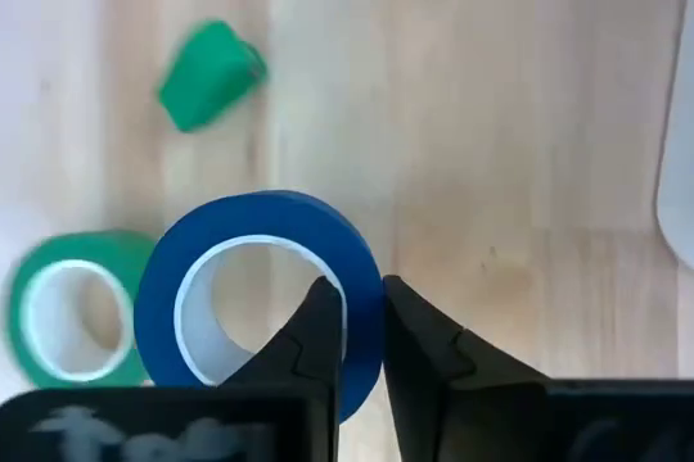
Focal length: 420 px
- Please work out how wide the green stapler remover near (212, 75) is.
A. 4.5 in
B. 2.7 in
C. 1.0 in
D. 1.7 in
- C
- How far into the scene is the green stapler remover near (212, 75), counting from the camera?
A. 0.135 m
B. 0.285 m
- A
